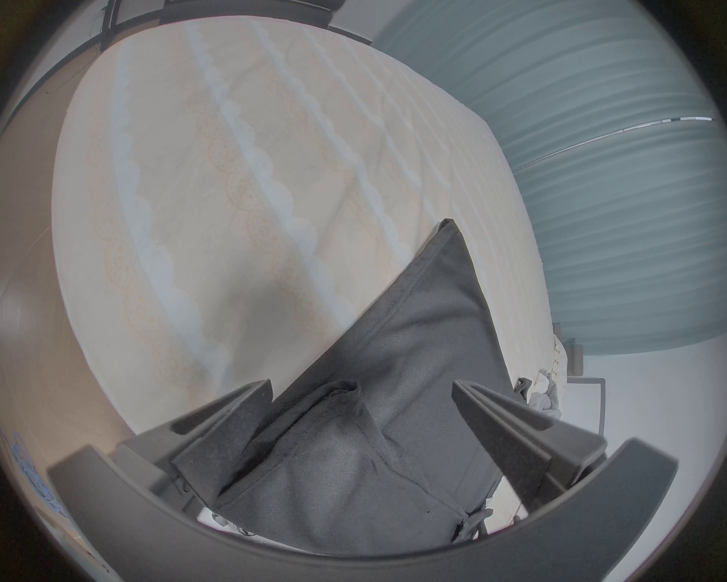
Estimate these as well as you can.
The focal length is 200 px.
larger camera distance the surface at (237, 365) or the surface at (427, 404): The surface at (427, 404)
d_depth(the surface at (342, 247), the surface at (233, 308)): 4.4 cm
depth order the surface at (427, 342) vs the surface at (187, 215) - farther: The surface at (427, 342)
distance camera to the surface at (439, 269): 19.0 cm
